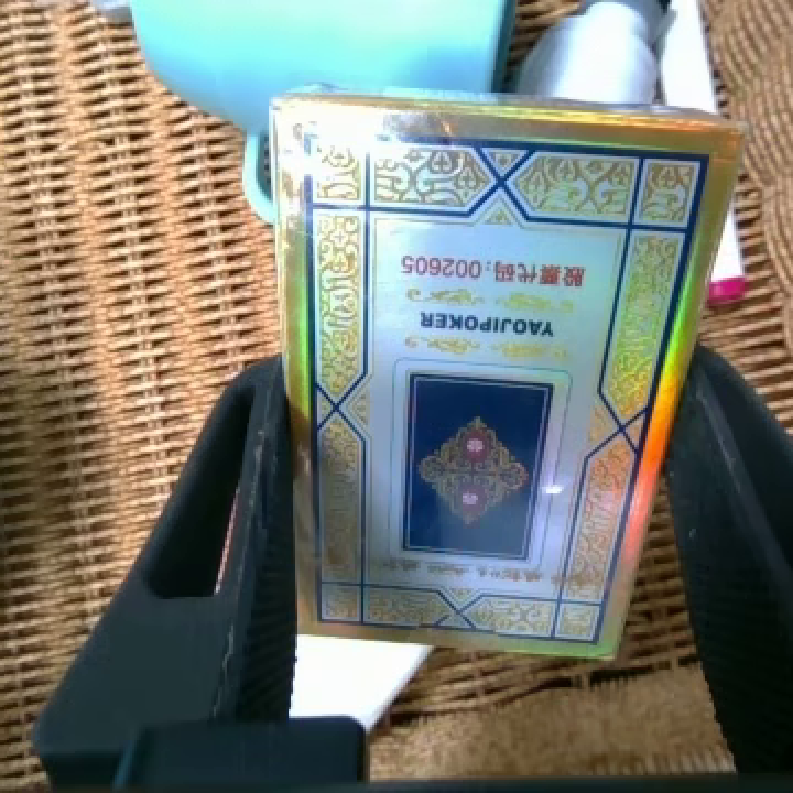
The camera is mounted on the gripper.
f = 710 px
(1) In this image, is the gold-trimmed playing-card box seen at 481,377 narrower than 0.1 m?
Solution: Yes.
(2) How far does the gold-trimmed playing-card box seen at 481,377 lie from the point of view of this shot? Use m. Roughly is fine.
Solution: Somewhere near 0.11 m.
